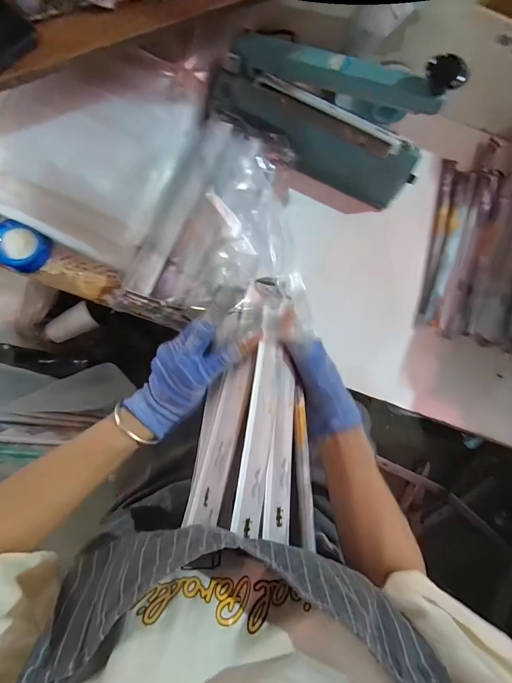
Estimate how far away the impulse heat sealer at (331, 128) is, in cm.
45.9
